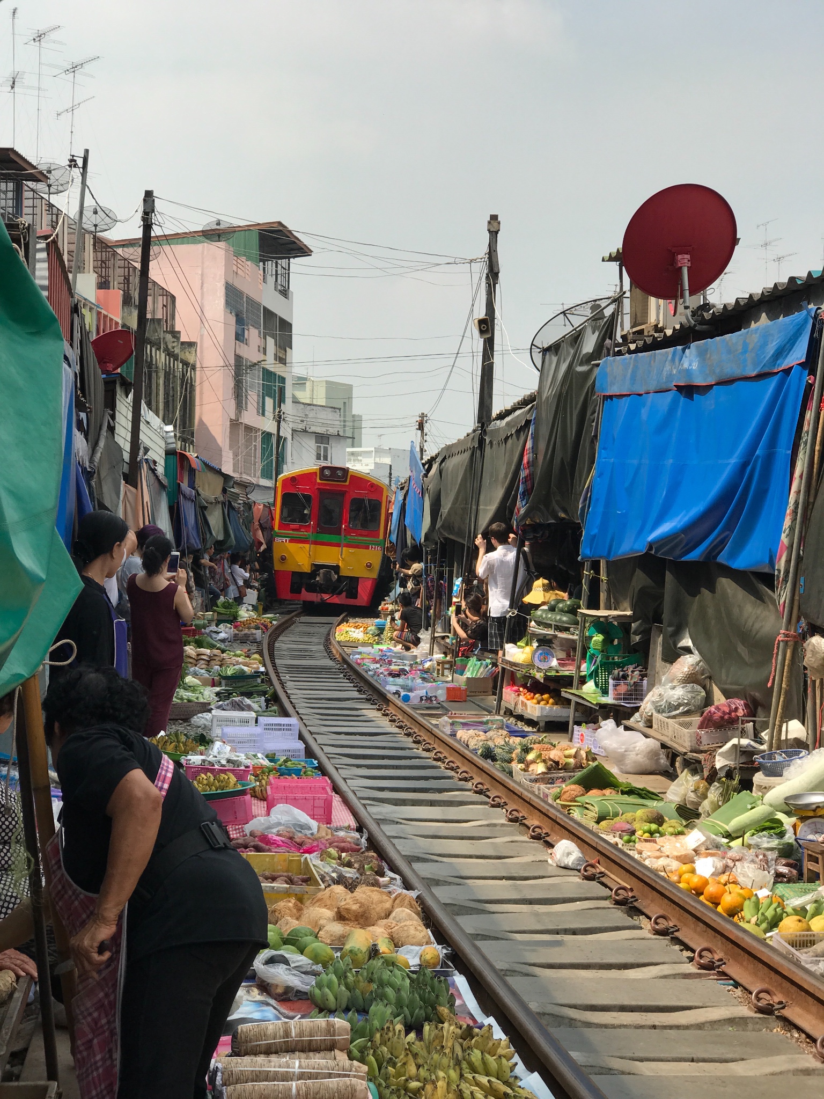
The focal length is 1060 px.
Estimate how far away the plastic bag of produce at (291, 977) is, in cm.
432.8
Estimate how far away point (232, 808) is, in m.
6.672
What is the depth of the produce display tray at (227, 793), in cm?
658.2
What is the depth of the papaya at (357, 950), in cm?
457.0
